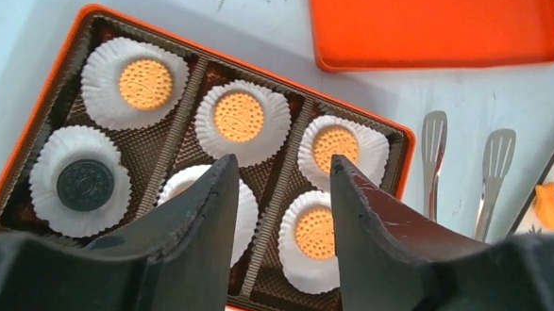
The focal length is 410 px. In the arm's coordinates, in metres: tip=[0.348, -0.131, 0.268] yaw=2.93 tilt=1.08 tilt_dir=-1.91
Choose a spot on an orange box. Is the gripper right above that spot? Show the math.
Orange box: pixel (261, 296)
Going straight down, the gripper lands at: (223, 181)
Gap right in the picture ≈ 0.036 m
Gap up in the picture ≈ -0.103 m
Picture right, in the arm's axes = (cos(yaw), sin(yaw)) = (cos(2.93), sin(2.93)) = (-0.978, 0.210)
Picture up, in the arm's axes = (-sin(yaw), cos(yaw)) = (-0.210, -0.978)
Move = gap right × picture right + gap up × picture up = 0.036 × (-0.978, 0.210) + (-0.103) × (-0.210, -0.978) = (-0.014, 0.108) m
Goal = tip + move = (0.348, -0.131) + (-0.014, 0.108) = (0.334, -0.023) m
Distance to move = √((-0.014)² + 0.108²) = 0.109 m
Lined up (within 0.02 m)? 0.109 ≥ 0.02, so no
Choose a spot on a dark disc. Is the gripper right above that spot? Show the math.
Dark disc: pixel (84, 186)
Going straight down, the gripper lands at: (223, 181)
Gap right in the picture ≈ -0.119 m
Gap up in the picture ≈ -0.004 m
Picture right, in the arm's axes = (cos(yaw), sin(yaw)) = (cos(2.93), sin(2.93)) = (-0.978, 0.210)
Picture up, in the arm's axes = (-sin(yaw), cos(yaw)) = (-0.210, -0.978)
Move = gap right × picture right + gap up × picture up = -0.119 × (-0.978, 0.210) + (-0.004) × (-0.210, -0.978) = (0.117, -0.021) m
Goal = tip + move = (0.348, -0.131) + (0.117, -0.021) = (0.465, -0.152) m
Distance to move = √(0.117² + (-0.021)²) = 0.119 m
Lined up (within 0.02 m)? 0.119 ≥ 0.02, so no
